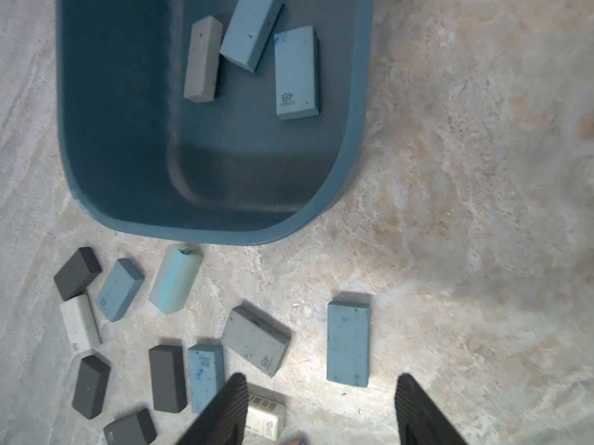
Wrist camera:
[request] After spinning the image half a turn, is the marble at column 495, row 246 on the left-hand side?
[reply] yes
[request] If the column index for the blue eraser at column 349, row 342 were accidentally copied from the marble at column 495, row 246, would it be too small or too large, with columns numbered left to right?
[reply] too large
